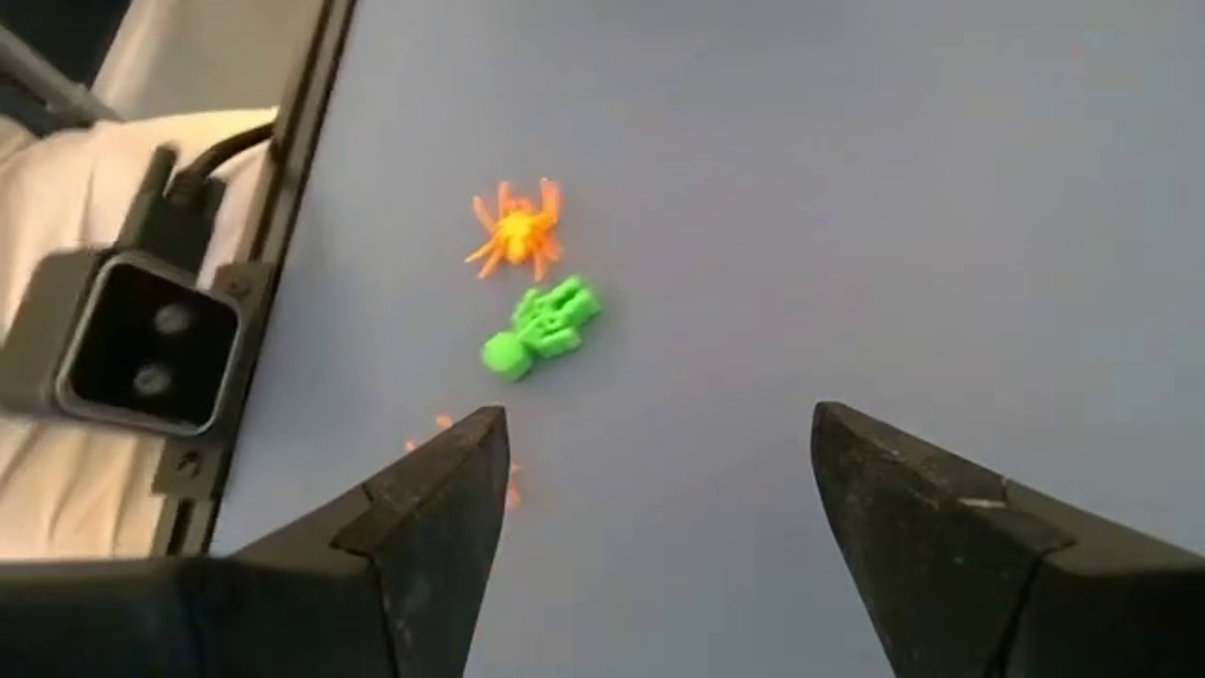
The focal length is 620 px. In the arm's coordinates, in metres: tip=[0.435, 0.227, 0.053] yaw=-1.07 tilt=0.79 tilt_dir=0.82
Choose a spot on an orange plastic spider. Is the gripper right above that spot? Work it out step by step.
Orange plastic spider: pixel (520, 228)
Where the gripper would land: (704, 480)
Error right in the image: about -0.049 m
Error up in the image: about 0.075 m
Image right, in the arm's axes = (cos(yaw), sin(yaw)) = (cos(-1.07), sin(-1.07)) = (0.480, -0.877)
Image up, in the arm's axes = (-sin(yaw), cos(yaw)) = (0.877, 0.480)
Move = error right * image right + error up * image up = -0.049 * (0.480, -0.877) + 0.075 * (0.877, 0.480) = (0.042, 0.079) m
New position = tip + move = (0.435, 0.227) + (0.042, 0.079) = (0.477, 0.306) m
Length of the move = sqrt(0.042^2 + 0.079^2) = 0.089 m
Lined up (within 0.02 m)? 0.089 >= 0.02, so no
